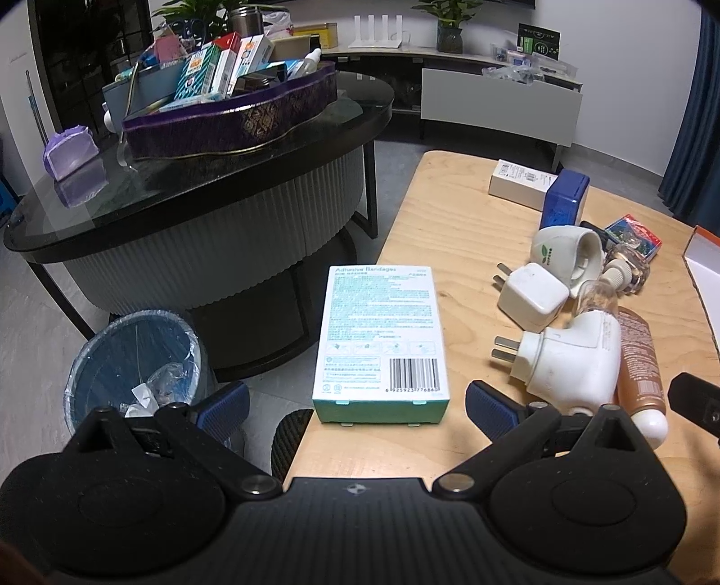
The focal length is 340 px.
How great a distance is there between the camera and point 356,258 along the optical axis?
81.7 centimetres

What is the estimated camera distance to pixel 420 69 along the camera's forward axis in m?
1.03

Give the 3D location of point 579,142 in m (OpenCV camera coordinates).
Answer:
(1.137, -0.849, 1.271)

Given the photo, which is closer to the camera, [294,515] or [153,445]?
[294,515]

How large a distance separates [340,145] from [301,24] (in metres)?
1.48

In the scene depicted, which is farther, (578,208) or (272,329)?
(272,329)

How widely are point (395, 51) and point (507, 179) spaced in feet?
3.64

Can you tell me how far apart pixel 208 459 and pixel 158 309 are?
1.361 ft

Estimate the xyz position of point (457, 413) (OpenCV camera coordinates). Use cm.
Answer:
(5.6, 5.9, 17.5)

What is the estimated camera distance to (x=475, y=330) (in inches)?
8.48

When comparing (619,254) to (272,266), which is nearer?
(619,254)

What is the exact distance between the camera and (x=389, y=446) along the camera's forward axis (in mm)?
166

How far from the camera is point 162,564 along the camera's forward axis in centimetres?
3.4

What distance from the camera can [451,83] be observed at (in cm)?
93.6

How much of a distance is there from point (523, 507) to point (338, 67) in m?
1.45

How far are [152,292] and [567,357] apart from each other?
44.7 centimetres

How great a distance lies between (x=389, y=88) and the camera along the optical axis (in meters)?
0.48

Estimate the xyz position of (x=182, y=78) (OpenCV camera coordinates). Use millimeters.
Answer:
(-269, -354, 371)

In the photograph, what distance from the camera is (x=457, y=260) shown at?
0.873 ft

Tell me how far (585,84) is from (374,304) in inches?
67.78

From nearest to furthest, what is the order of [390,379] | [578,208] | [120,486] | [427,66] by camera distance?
[120,486] < [390,379] < [578,208] < [427,66]

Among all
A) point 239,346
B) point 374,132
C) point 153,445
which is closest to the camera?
point 153,445

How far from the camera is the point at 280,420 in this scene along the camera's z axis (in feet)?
1.81
